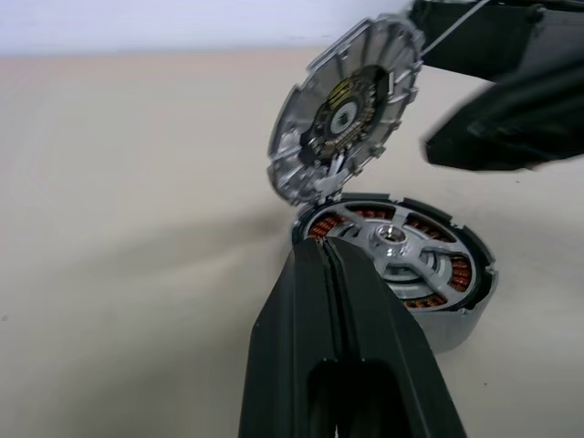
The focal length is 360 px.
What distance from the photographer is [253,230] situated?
0.21 meters

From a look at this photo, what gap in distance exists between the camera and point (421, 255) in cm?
16.4

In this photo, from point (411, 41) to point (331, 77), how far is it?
1.75 inches

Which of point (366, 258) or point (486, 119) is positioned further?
point (486, 119)

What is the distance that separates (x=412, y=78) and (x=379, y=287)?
13.2cm

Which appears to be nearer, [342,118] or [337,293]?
[337,293]

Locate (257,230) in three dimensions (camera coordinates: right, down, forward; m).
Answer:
(-0.020, 0.006, 0.211)

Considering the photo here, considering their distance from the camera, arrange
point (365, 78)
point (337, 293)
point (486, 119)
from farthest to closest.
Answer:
point (365, 78), point (486, 119), point (337, 293)

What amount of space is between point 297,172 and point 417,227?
0.241 ft

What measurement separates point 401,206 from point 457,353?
7.8 cm

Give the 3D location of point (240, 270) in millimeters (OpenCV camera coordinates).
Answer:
(-26, 25, 182)

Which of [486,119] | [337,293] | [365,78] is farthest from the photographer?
[365,78]

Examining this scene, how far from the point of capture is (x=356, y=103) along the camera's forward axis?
15.9 cm

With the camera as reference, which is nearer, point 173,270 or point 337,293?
point 337,293

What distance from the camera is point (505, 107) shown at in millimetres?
111

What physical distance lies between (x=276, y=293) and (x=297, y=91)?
0.253 ft

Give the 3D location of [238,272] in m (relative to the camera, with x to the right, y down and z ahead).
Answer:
(-0.026, 0.026, 0.180)

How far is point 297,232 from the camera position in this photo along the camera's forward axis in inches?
6.86

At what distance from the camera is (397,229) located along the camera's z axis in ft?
0.58

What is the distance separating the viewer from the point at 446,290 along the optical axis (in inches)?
5.71

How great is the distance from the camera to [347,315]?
0.06 metres

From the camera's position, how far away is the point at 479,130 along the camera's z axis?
0.12 metres
